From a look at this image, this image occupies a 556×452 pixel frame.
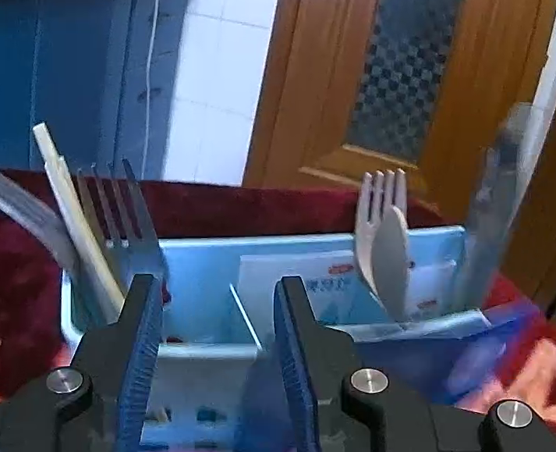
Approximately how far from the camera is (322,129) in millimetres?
1542

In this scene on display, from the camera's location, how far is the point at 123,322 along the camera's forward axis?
0.098m

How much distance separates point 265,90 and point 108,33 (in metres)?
0.618

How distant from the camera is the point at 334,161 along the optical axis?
5.191 feet

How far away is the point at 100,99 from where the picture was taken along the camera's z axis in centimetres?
107.9

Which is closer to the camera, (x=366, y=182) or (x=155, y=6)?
(x=366, y=182)

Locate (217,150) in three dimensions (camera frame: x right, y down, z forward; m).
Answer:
(-0.207, -0.260, 1.641)

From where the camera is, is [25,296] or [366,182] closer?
[366,182]

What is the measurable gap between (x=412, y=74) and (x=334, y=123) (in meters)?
0.300

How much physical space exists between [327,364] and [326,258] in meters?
0.120

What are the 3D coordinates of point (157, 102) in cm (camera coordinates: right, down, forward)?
(-37.5, -38.4, 144.3)

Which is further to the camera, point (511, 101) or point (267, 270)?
point (511, 101)

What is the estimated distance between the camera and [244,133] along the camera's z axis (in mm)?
1597

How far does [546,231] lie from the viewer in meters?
1.236

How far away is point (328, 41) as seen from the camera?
1.411m

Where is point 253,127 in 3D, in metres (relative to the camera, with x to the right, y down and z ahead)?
(-0.079, -0.325, 1.575)

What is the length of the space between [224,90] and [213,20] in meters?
0.237

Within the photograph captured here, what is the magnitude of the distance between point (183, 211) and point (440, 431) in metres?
0.370

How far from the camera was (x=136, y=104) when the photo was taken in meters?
1.286

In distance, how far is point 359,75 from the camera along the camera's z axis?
144.5cm

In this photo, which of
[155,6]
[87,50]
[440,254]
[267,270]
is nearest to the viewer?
[267,270]

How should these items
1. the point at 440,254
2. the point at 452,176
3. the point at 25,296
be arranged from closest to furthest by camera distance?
the point at 440,254, the point at 25,296, the point at 452,176

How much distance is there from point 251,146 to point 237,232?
122.3cm
